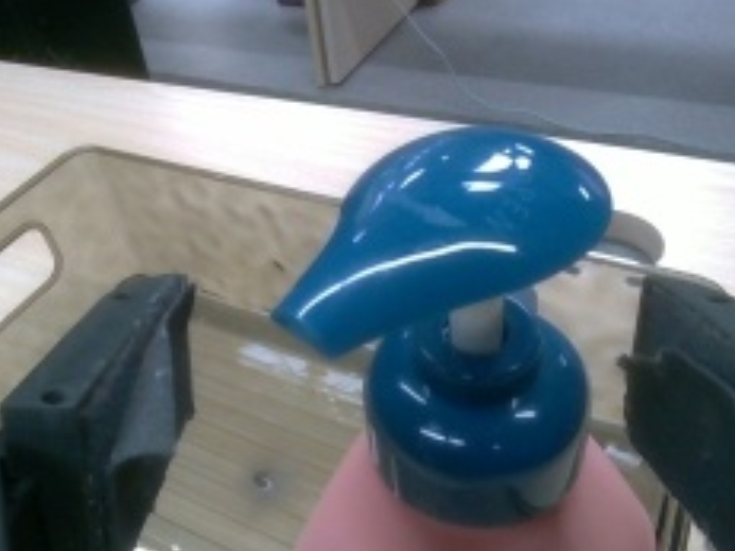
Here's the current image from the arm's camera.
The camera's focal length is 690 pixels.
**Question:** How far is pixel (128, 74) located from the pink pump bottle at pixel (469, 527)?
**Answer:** 1.42 meters.

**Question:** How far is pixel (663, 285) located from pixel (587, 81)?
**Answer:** 1.79 meters.

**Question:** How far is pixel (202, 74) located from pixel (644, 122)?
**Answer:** 1.19 meters.

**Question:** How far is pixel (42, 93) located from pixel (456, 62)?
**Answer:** 1.50 meters.

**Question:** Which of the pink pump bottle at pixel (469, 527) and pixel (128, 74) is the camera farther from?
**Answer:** Pixel (128, 74).

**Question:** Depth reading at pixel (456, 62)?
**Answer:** 1.88 meters.

